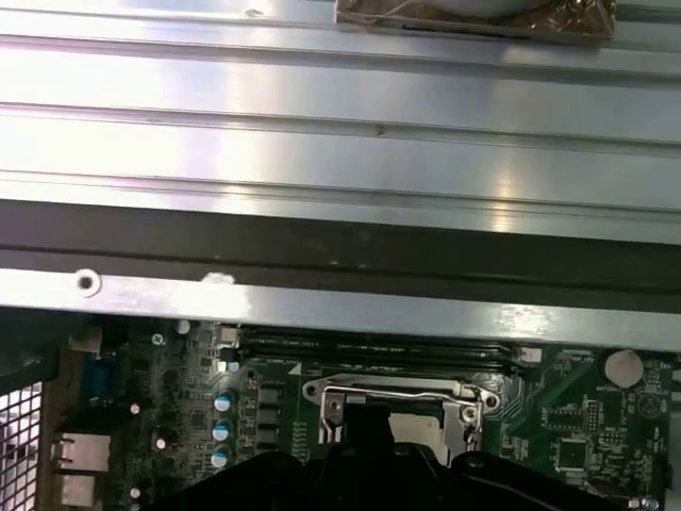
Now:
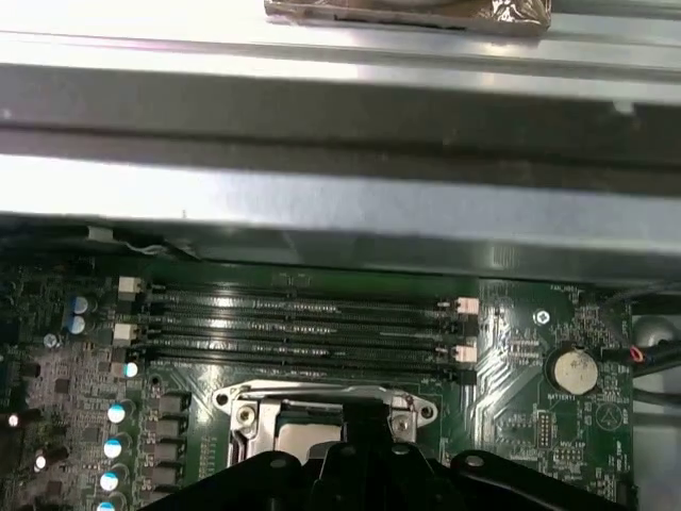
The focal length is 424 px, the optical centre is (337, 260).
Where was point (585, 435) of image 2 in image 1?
[628, 422]
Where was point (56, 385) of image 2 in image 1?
[164, 378]
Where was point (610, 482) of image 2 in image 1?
[647, 461]
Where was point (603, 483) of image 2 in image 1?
[641, 462]
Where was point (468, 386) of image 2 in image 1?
[531, 382]
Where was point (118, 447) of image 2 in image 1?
[225, 432]
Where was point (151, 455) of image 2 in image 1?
[251, 437]
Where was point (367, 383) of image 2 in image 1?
[440, 377]
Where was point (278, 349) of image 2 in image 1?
[360, 347]
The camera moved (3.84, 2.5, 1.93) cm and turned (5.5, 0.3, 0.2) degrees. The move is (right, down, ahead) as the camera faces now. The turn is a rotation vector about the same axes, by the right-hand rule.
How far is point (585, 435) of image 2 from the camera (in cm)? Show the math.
Match in image 1: (628, 422)
Lens distortion: small
With the camera's turn undone = (628, 422) rotated by (-5.5, -0.3, -0.2) degrees = (638, 469)
Parallax in x = 638 - 585 = 53 px
Pixels from centre = 638 - 337 = 301 px
Depth = (focal length * move right - pixels from centre * move ahead) / parallax = (424 * 3.84 - 301 * 1.93) / 53 = (1628.16 - 580.93) / 53 = 1047.23 / 53 = 19.8 cm
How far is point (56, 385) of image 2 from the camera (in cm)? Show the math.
Match in image 1: (164, 378)
Lens distortion: small
With the camera's turn undone = (164, 378) rotated by (-5.5, -0.3, -0.2) degrees = (156, 424)
Parallax in x = 156 - 56 = 100 px
Pixels from centre = 156 - 337 = -181 px
Depth = (focal length * move right - pixels from centre * move ahead) / parallax = (424 * 3.84 - (-181) * 1.93) / 100 = (1628.16 - (-349.33)) / 100 = 1977.49 / 100 = 19.8 cm
